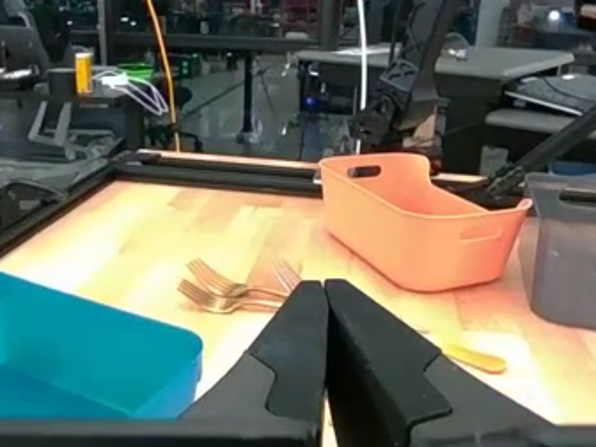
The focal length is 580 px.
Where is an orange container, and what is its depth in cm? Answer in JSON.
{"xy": [431, 240], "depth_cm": 49.7}
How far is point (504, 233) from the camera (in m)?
0.51
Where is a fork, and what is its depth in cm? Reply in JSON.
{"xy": [215, 304], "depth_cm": 48.4}
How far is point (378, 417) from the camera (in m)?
0.07
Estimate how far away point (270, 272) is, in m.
0.55
